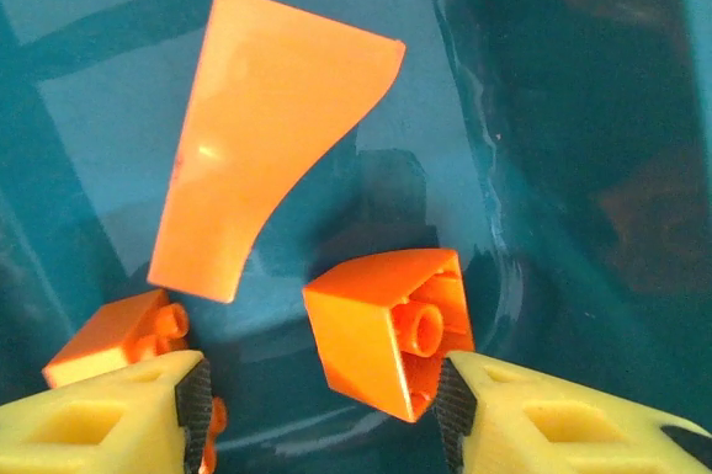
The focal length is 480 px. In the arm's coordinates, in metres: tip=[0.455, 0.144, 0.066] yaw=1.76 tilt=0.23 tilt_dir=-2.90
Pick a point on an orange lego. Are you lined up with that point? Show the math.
Orange lego: at (387, 313)
Spot straight below the gripper: (326, 308)
Gap right in the picture ~ 0.014 m
Gap up in the picture ~ 0.004 m
Picture right, in the arm's axes = (cos(yaw), sin(yaw)) = (cos(1.76), sin(1.76)) = (-0.188, 0.982)
Picture up, in the arm's axes = (-sin(yaw), cos(yaw)) = (-0.982, -0.188)
Move = gap right * picture right + gap up * picture up = 0.014 * (-0.188, 0.982) + 0.004 * (-0.982, -0.188) = (-0.007, 0.013) m
Target = tip + move = (0.455, 0.144) + (-0.007, 0.013) = (0.448, 0.157) m
Length of the move = sqrt((-0.007)**2 + 0.013**2) = 0.015 m
Lined up (within 0.02 m)? 0.015 < 0.02, so yes
